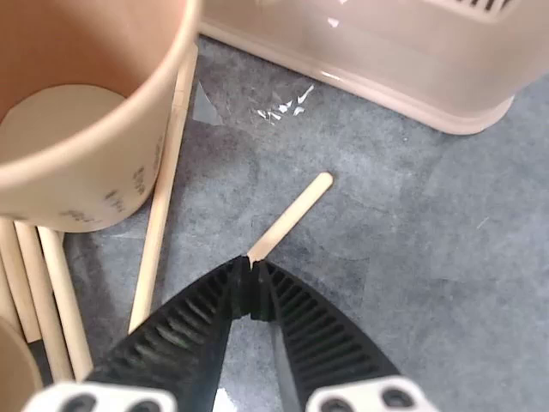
Estimate the distance between the camera and point <42, 110>.

0.153 metres.

Please determine how far apart point <79, 124> and point <42, 110> are.

0.016 metres.

Depth to point <300, 124>, please.

0.150 metres.

